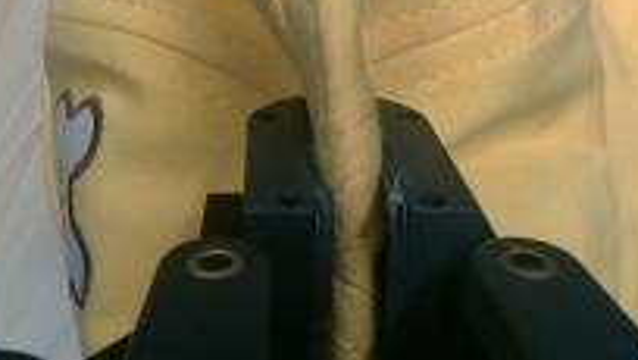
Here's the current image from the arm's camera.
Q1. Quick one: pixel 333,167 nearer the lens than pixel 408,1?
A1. Yep

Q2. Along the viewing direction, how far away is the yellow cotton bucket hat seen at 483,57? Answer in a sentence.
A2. The camera is separated from the yellow cotton bucket hat seen at 483,57 by 15.5 cm.

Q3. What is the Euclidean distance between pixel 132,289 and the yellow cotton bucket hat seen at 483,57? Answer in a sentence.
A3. Taking depth into account, pixel 132,289 and the yellow cotton bucket hat seen at 483,57 are 9.3 cm apart.

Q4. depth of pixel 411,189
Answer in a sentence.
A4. Pixel 411,189 lies at roughly 8.5 cm from the camera.

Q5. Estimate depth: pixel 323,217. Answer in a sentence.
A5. From the look of it, pixel 323,217 is 8.4 cm from the camera.

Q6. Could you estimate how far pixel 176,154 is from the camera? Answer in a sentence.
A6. The z-distance from the camera to pixel 176,154 is 14.4 cm.

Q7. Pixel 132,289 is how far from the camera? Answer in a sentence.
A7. The estimated depth of pixel 132,289 from the camera is 14.5 cm.

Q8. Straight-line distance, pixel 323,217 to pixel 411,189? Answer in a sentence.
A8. Measured in 3D, the distance from pixel 323,217 to pixel 411,189 is 1.1 cm.

